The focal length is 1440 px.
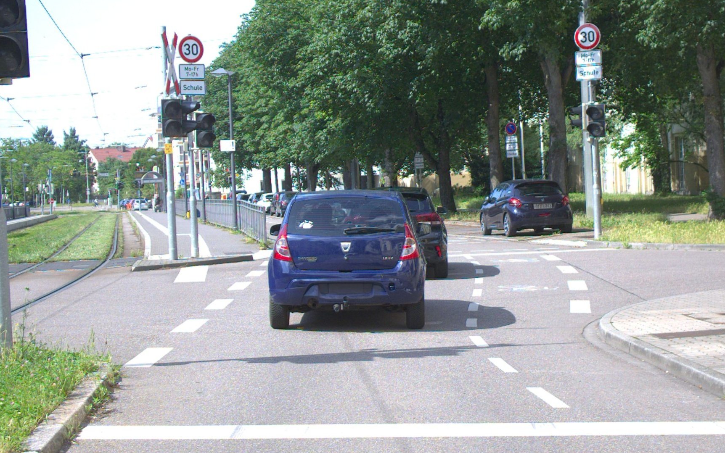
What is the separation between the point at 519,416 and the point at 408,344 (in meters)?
4.36

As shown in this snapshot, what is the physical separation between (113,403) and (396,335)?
205 inches

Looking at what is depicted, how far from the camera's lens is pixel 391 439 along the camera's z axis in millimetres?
8681

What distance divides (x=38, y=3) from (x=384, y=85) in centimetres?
4023

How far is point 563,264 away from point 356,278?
10.3m

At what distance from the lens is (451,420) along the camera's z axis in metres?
9.40

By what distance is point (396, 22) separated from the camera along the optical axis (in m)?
45.2

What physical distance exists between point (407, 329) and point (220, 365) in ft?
11.6

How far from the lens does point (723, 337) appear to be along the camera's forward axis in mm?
13195

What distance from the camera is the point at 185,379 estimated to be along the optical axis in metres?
11.6

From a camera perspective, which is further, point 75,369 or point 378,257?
point 378,257

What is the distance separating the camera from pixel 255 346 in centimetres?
1370

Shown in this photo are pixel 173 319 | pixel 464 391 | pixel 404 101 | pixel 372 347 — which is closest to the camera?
pixel 464 391

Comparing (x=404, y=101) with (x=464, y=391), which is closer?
(x=464, y=391)

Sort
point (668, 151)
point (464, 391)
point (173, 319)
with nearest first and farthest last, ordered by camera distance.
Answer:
point (464, 391), point (173, 319), point (668, 151)

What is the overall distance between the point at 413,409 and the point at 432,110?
173 ft

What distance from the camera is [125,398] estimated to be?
410 inches

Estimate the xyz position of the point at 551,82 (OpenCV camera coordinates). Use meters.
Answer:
(6.58, -4.99, 50.06)

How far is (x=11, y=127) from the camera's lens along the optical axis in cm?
1193

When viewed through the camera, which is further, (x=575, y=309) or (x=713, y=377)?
(x=575, y=309)

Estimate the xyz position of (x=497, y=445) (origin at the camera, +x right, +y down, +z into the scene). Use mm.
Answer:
(792, 1278, 8460)

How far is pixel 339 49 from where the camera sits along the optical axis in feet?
169

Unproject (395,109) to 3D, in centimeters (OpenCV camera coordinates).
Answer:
(135, -467, 5813)
